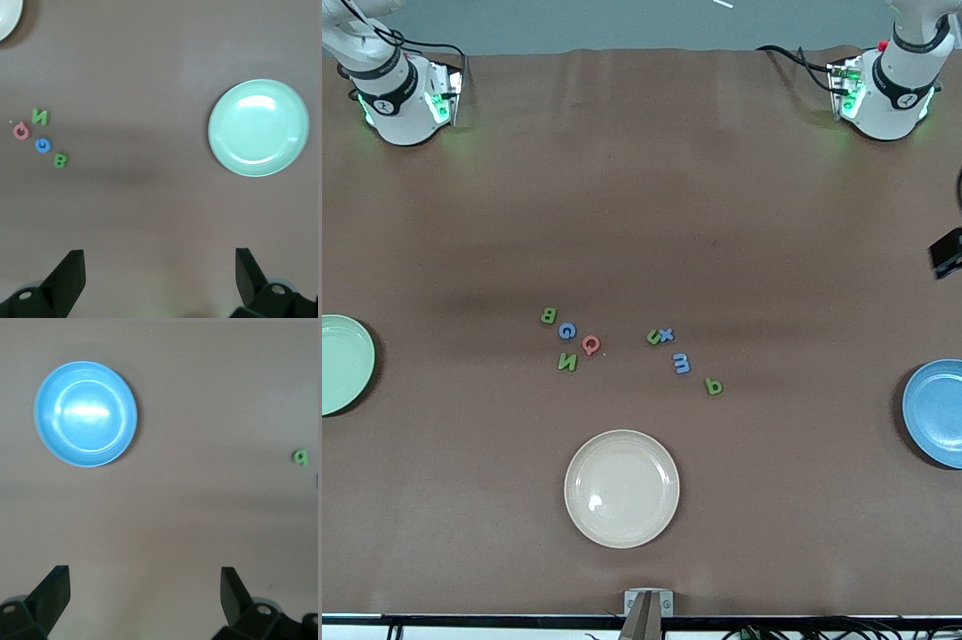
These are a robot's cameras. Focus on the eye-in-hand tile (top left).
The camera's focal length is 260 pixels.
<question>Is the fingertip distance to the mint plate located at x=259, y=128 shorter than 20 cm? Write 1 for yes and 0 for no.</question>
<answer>0</answer>
